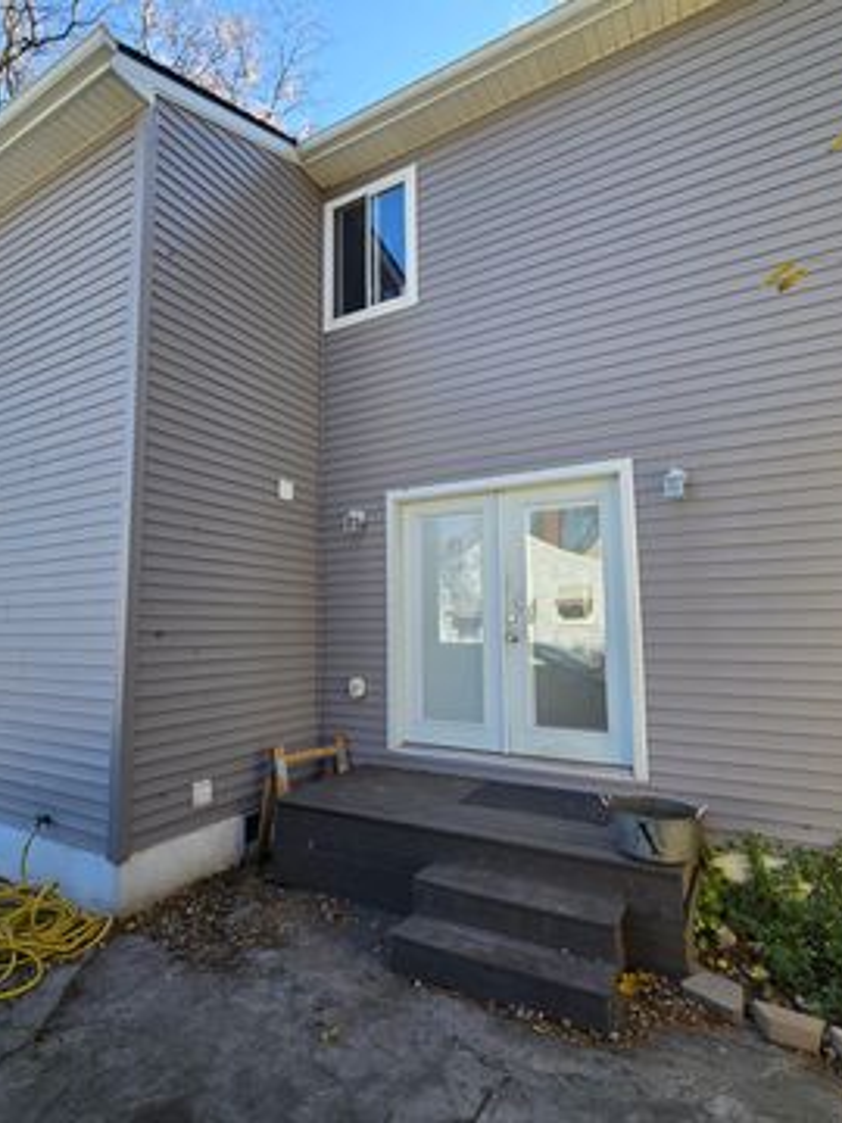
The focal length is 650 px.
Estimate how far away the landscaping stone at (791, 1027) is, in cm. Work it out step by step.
Edge pixels: (749, 1015), (823, 1040)
True span: about 34.0 cm
Apparent span = sqrt((823 - 749)^2 + (1040 - 1015)^2) = 78 px
Depth = focal length * true span / apparent span = 650 * 34.0 / 78 = 283.3 cm
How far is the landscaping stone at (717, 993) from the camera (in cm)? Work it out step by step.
Edge pixels: (682, 980), (746, 1018)
True span: about 34.7 cm
Apparent span = sqrt((746 - 682)^2 + (1018 - 980)^2) = 74 px
Depth = focal length * true span / apparent span = 650 * 34.7 / 74 = 304.8 cm
